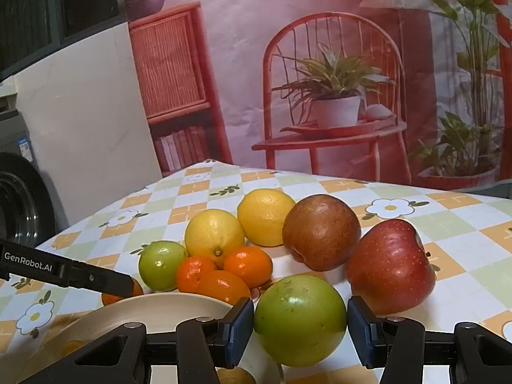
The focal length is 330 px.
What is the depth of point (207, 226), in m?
0.281
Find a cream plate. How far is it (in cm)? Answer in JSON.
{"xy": [160, 312], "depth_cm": 22.9}
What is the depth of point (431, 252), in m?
0.284
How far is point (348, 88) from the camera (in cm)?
86.4
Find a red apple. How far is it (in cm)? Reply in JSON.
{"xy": [390, 272], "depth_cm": 19.4}
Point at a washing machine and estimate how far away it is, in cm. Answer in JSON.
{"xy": [20, 188], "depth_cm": 92.0}
